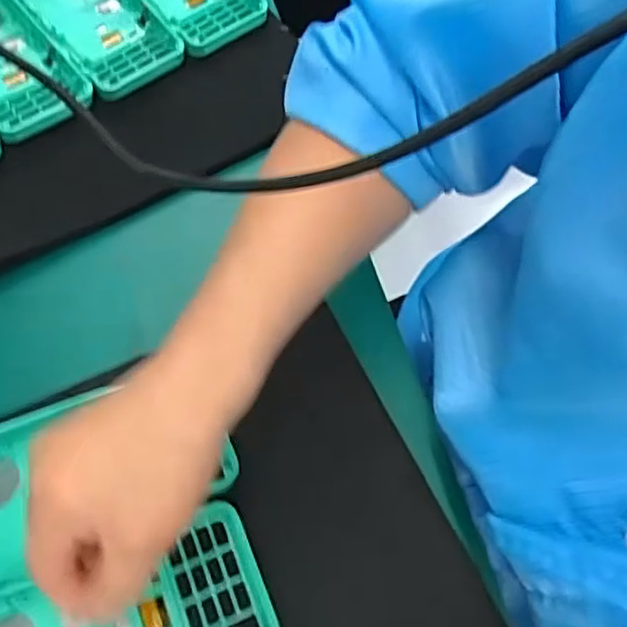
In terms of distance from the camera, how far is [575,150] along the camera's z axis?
9.98 inches

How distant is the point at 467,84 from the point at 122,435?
206 millimetres

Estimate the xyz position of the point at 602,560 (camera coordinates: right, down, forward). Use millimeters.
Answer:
(91, 77, 221)

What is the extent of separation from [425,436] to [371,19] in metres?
0.223

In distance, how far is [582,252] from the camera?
26.5 centimetres

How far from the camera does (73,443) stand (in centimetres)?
26.7

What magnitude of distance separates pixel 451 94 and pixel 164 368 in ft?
0.564

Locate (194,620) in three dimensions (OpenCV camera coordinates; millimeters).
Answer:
(-59, 150, 337)

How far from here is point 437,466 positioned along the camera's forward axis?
0.376 m

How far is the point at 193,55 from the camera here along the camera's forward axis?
48.7 centimetres

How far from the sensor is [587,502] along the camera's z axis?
9.82 inches

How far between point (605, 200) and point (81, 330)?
0.297m

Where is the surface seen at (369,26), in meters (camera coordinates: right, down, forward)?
(0.025, -0.129, 0.290)

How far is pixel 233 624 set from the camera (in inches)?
13.27

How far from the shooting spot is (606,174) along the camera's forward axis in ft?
0.813

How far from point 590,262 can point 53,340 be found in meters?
0.302

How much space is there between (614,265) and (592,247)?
1.1 cm

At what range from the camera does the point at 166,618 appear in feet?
1.102
